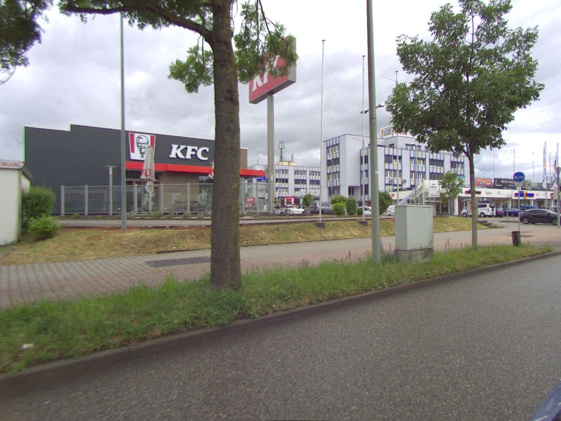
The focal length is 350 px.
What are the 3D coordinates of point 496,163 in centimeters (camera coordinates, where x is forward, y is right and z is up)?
(5938, 3782, 787)

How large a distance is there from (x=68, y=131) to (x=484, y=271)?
23.9m

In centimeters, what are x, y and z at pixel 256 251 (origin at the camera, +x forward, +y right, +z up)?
(1074, -71, -120)

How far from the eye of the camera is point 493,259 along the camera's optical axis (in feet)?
29.1

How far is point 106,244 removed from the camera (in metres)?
10.5

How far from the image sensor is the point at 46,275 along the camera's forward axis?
711cm

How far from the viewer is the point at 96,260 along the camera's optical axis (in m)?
8.96

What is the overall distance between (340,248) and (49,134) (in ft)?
65.9

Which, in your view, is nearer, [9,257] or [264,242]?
[9,257]

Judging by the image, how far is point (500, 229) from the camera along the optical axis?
20978 mm

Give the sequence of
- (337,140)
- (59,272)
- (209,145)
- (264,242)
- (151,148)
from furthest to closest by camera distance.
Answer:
(337,140) → (209,145) → (151,148) → (264,242) → (59,272)

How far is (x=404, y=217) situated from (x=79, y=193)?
2158cm

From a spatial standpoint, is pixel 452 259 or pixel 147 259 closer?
pixel 452 259

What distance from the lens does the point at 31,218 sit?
39.0 ft

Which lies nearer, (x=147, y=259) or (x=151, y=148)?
(x=147, y=259)

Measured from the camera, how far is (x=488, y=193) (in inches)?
2262

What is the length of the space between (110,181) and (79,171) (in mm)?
3982

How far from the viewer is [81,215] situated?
20.6m

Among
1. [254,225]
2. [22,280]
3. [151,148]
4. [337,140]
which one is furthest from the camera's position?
[337,140]

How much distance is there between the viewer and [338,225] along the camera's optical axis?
16336 mm

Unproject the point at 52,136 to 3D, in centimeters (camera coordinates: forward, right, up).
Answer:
(2196, -1403, 439)

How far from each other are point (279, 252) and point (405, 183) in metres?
69.8

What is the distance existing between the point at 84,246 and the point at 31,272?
8.80 ft
